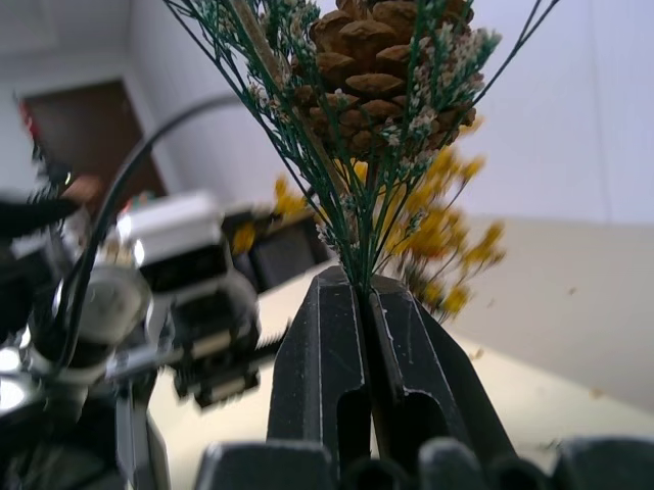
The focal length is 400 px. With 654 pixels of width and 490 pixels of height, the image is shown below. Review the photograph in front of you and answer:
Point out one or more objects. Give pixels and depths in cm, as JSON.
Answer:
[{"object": "brown cone", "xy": [383, 61], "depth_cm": 8.6}]

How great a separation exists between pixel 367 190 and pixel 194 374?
167 millimetres

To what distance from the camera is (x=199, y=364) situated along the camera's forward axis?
0.22 m

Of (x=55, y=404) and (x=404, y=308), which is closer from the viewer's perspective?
(x=404, y=308)

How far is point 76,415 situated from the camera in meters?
0.34

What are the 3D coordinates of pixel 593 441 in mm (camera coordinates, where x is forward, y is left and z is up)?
(49, -33, -24)

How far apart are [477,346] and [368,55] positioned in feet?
1.45

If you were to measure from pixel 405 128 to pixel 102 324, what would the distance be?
287 mm

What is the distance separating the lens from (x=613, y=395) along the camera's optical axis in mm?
346

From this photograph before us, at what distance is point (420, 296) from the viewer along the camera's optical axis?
223mm

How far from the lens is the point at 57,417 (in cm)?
32.2

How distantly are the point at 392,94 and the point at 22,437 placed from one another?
38.5cm

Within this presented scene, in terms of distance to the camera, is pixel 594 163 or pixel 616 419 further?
pixel 594 163

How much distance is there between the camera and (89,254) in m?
0.25

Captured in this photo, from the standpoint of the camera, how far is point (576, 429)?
0.33m

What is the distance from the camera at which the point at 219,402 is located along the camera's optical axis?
0.744 ft

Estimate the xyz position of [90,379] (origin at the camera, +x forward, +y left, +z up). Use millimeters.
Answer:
(324, 187, -110)

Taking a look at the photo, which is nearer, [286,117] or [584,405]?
[286,117]
